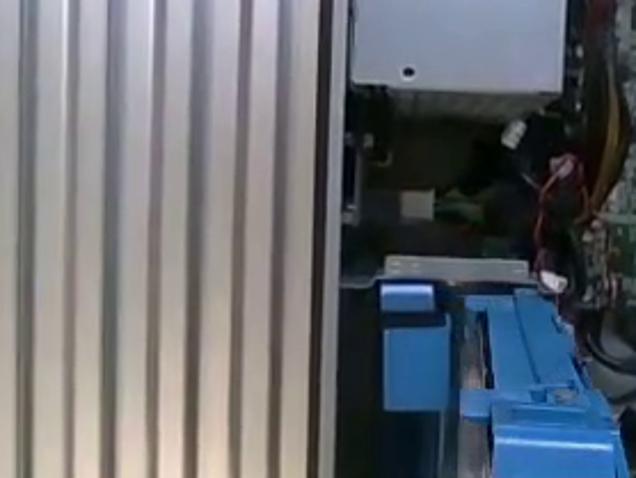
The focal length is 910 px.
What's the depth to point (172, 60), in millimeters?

444 mm

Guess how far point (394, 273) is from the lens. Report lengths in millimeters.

279 mm

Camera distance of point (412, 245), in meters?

0.312 m

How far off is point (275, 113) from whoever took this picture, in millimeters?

441 mm

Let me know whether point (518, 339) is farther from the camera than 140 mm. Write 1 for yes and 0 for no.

1

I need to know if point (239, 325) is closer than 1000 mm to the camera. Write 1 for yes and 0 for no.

1

